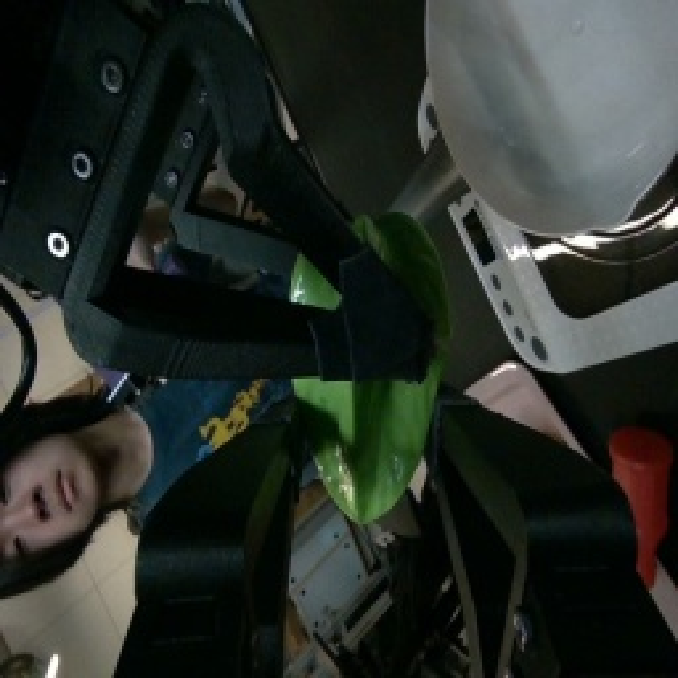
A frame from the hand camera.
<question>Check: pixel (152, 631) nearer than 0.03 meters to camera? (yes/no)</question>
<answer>no</answer>
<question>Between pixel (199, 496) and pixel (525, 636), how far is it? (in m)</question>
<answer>0.062 meters</answer>
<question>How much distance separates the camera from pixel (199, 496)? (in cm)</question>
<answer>7.8 centimeters</answer>
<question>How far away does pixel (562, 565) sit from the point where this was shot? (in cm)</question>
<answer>7.1 centimeters</answer>
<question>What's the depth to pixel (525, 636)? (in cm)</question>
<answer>7.4 centimeters</answer>
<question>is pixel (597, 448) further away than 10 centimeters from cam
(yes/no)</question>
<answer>yes</answer>
